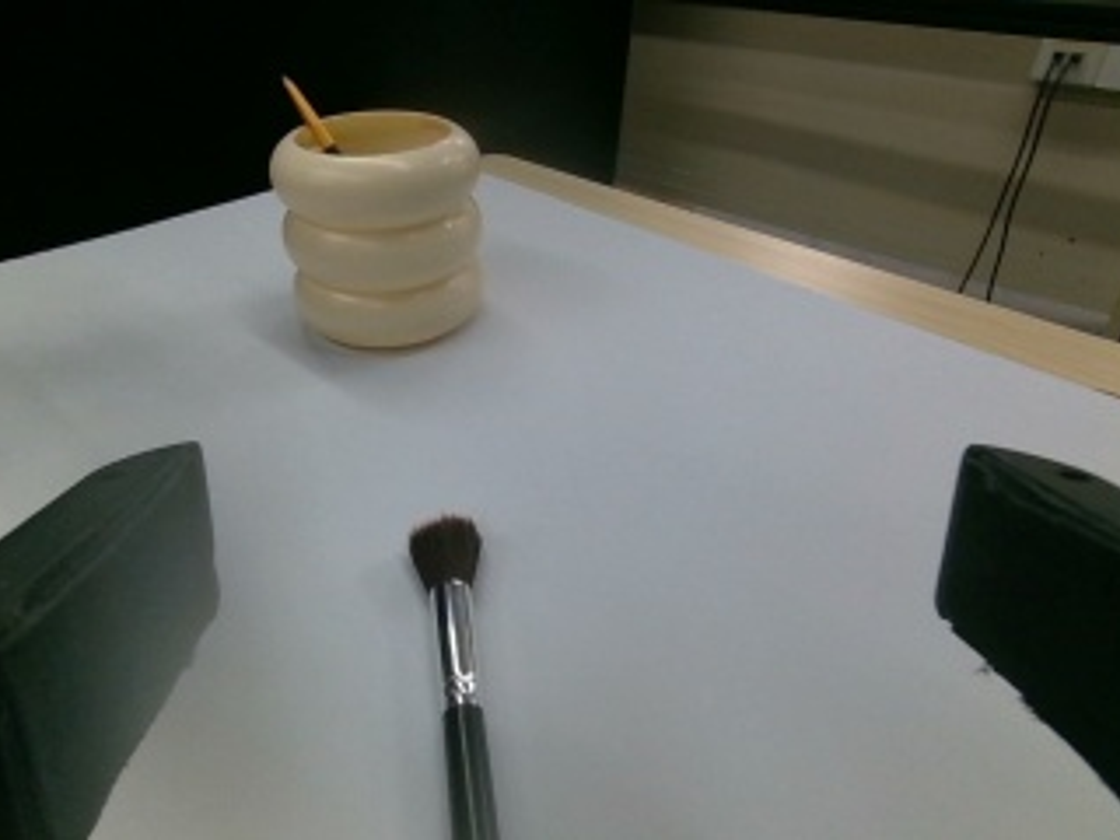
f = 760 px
If you covered the half of the photo that doesn't show the cream ribbed cup, which half would stay visible, right or left?
[A] right
[B] left
Answer: [B]
If a grayscale depth render shows close things white and distant things black, which would be blacker, the cream ribbed cup or the handle?
[A] the handle
[B] the cream ribbed cup
Answer: [B]
If a robot cleared objects in order of distance from the camera, farthest first, would the cream ribbed cup be cleared before the handle?
[A] yes
[B] no
Answer: [A]
Turning the photo upside down by spinning it 180 degrees, on which side would the cream ribbed cup appear, left or right?
[A] left
[B] right
Answer: [B]
